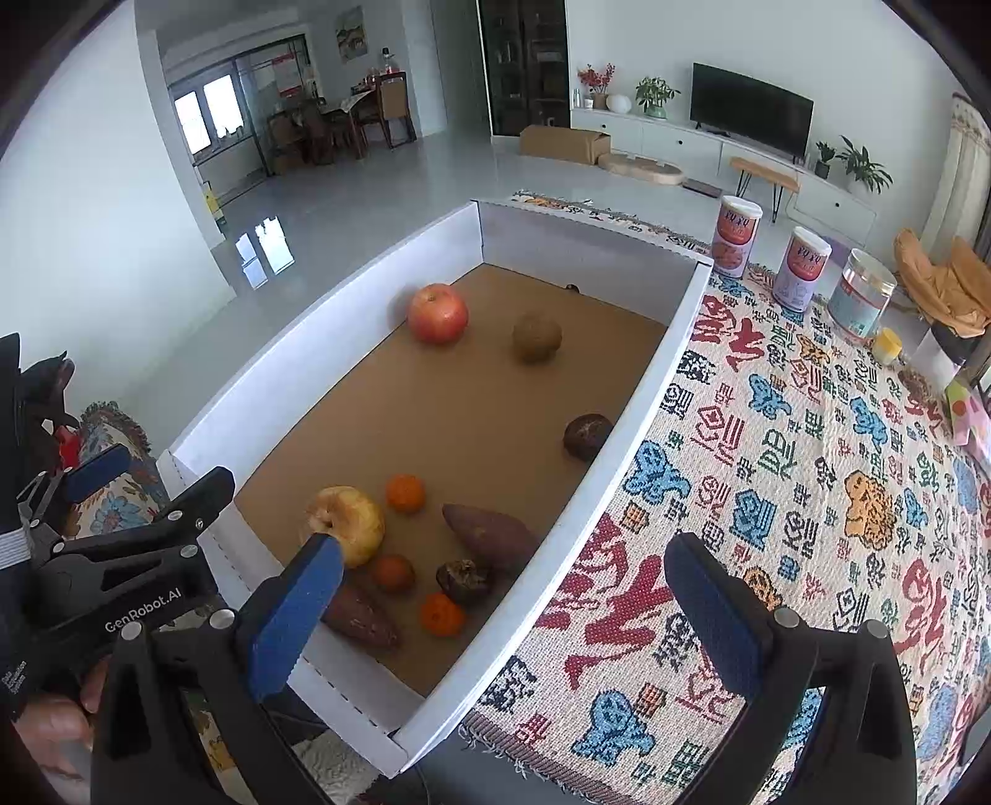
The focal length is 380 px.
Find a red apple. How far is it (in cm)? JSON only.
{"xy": [436, 313], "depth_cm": 37.5}
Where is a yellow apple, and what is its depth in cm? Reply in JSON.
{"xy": [344, 524], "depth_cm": 24.8}
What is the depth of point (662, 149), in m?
2.039
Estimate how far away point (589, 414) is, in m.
0.318
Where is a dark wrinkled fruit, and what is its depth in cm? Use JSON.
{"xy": [463, 581], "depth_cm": 23.8}
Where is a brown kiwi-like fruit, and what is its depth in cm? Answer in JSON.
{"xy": [537, 336], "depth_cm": 36.1}
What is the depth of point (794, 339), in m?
0.396
